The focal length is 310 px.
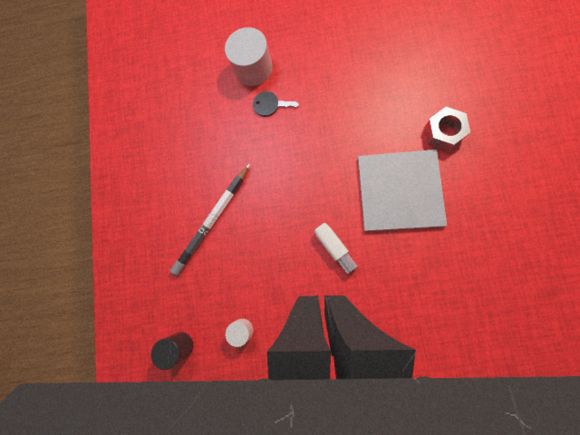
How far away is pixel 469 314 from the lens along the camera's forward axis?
0.267 m

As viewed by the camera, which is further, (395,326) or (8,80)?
(8,80)

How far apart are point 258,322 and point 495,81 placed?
325 mm

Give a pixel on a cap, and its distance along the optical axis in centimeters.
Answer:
(239, 333), 27.0 centimeters

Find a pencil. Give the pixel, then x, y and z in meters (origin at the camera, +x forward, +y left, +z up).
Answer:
(208, 222), at (0.299, 0.079, -0.005)

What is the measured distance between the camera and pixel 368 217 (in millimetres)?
285

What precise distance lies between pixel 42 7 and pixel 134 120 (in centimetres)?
170.0

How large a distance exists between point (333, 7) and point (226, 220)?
0.844 feet

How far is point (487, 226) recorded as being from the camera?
27.8 centimetres

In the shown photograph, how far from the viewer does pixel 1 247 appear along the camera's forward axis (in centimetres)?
124.0

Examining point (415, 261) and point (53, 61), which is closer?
point (415, 261)

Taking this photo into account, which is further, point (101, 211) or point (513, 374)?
point (101, 211)

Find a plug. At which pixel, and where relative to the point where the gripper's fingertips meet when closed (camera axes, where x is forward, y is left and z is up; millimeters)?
(335,247), offset (156, -29, 7)

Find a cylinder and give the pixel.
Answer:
(171, 350)

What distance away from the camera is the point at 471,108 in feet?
0.975

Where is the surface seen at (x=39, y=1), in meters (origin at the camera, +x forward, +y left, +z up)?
(1.433, 1.169, 1.008)

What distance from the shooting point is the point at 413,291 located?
275 mm

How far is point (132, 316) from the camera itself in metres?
0.301

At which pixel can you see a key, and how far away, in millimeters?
(269,103), 319 millimeters

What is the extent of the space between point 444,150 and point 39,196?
1.521 m

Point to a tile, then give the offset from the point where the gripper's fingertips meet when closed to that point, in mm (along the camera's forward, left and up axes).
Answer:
(401, 190), offset (165, -92, 59)

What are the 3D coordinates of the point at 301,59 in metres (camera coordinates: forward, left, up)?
(0.327, -0.012, 0.168)

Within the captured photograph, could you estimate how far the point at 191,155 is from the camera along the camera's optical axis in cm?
32.3
